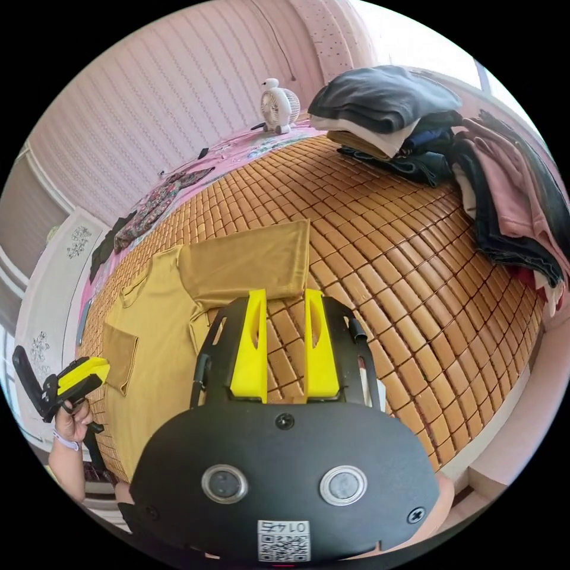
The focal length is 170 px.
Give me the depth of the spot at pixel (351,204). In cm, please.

23.8 cm

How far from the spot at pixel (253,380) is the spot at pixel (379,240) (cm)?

21.7 cm

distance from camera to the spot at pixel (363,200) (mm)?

234 mm

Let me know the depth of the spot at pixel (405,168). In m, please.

0.214 m

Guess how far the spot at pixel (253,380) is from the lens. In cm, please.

6.1 cm

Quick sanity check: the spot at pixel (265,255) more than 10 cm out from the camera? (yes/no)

yes

